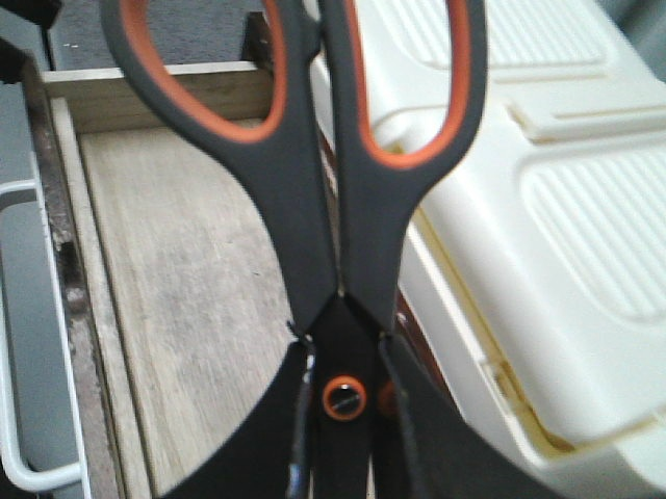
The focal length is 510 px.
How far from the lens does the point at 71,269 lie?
0.252 m

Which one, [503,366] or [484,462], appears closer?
[484,462]

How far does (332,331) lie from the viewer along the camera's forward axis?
10.4 cm

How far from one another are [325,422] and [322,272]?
1.17 inches

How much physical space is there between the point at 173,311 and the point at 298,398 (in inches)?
9.62

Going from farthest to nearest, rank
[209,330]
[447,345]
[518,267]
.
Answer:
1. [209,330]
2. [447,345]
3. [518,267]

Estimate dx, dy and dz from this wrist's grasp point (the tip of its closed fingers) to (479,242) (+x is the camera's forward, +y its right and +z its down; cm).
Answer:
(10.7, 6.2, -3.0)

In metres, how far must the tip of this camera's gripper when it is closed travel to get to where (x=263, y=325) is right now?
0.211

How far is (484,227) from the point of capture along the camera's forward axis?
224 millimetres

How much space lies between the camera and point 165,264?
0.327 meters

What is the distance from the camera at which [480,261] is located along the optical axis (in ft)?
0.729

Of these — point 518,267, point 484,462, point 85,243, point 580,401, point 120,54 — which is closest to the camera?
point 484,462

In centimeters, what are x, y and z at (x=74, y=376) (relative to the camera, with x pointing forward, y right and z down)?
(22.6, -11.5, 6.1)

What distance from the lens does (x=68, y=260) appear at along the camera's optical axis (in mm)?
253

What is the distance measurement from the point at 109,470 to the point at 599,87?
0.332 m

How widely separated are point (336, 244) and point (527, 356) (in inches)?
5.26

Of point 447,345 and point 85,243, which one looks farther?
point 85,243

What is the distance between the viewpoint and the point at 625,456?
0.177 meters

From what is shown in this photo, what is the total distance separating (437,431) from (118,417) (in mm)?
210

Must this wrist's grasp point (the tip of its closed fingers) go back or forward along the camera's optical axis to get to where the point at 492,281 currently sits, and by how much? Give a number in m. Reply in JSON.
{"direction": "forward", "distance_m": 0.100}

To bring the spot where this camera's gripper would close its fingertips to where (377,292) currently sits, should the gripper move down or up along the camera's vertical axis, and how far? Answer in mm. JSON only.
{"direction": "up", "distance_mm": 21}

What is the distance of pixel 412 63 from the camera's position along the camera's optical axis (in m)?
0.281

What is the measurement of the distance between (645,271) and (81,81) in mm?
337

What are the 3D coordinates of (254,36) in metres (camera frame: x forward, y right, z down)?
(0.368, -0.059, -0.145)

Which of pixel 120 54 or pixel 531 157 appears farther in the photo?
pixel 531 157

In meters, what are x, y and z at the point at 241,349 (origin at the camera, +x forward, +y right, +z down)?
(0.311, -0.058, 0.068)

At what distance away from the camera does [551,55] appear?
0.325 meters
